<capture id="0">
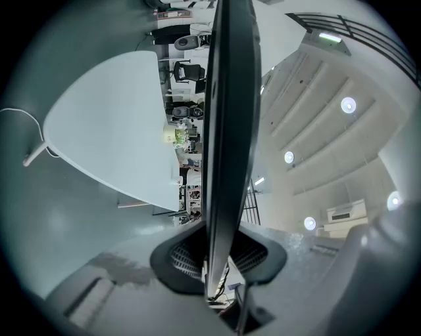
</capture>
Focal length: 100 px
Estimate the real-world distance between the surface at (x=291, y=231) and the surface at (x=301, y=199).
1.83 metres
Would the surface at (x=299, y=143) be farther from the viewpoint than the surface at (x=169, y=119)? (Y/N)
Y
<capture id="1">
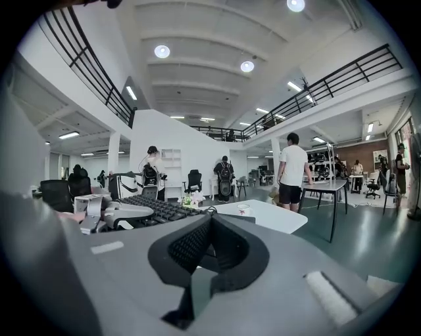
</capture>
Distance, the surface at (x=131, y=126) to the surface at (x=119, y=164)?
2.67 metres
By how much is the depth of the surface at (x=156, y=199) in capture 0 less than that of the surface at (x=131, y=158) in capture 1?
2.54 metres
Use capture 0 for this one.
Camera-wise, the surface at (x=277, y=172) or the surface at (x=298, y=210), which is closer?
the surface at (x=298, y=210)
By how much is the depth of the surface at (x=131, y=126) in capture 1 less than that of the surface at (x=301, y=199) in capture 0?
0.81 metres
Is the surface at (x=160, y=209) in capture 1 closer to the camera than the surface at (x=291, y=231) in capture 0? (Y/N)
Y
